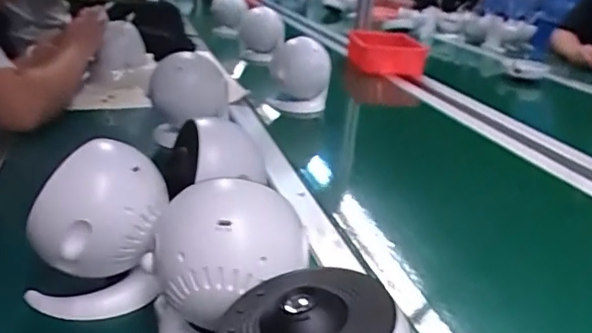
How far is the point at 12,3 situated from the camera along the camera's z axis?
2.106 m

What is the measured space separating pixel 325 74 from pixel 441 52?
4.167ft

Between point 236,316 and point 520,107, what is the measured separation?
1.440 meters

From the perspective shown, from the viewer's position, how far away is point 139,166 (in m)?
0.434

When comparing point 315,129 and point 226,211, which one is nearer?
point 226,211

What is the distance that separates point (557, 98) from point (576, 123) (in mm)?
109

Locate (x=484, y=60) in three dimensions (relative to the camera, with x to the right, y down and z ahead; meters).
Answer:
(0.762, -0.426, 2.091)

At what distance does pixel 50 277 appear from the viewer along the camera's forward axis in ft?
1.456

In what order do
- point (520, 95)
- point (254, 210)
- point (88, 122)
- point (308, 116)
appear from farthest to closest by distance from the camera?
point (520, 95), point (308, 116), point (88, 122), point (254, 210)

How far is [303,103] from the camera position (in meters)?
1.025

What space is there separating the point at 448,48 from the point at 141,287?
6.317ft

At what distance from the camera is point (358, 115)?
1497 millimetres

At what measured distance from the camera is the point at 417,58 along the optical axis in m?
1.387

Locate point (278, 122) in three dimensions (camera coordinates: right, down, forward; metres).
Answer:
(-0.036, -0.091, 1.077)

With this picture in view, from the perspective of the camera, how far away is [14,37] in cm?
210.9

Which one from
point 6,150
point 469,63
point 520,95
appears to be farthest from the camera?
point 469,63

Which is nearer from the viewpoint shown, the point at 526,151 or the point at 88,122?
the point at 88,122

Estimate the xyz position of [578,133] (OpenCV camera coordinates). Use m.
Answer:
(0.871, -0.101, 1.595)

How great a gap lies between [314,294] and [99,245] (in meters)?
0.198

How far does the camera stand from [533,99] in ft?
5.024

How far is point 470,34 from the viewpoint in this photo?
1.946 m

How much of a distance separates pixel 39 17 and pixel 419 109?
60.25 inches
